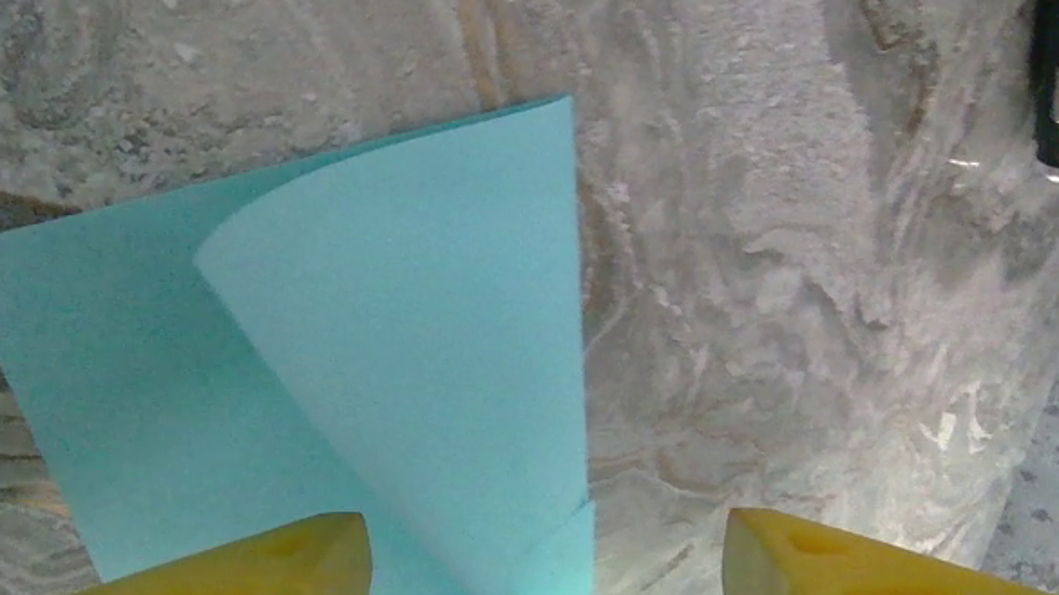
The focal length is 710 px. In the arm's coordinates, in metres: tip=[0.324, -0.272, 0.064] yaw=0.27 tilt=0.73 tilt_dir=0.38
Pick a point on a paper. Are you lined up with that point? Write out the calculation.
Paper: pixel (333, 331)
Where the gripper would land if lowered straight down: (365, 406)
Gap right in the image ≈ -0.004 m
Gap up in the image ≈ 0.017 m
Image right, in the arm's axes = (cos(yaw), sin(yaw)) = (cos(0.27), sin(0.27)) = (0.964, 0.267)
Image up, in the arm's axes = (-sin(yaw), cos(yaw)) = (-0.267, 0.964)
Move = gap right × image right + gap up × image up = -0.004 × (0.964, 0.267) + 0.017 × (-0.267, 0.964) = (-0.008, 0.015) m
New position = tip + move = (0.324, -0.272) + (-0.008, 0.015) = (0.316, -0.257) m
Distance to move = √((-0.008)² + 0.015²) = 0.017 m
Lined up (within 0.02 m)? 0.017 < 0.02, so yes
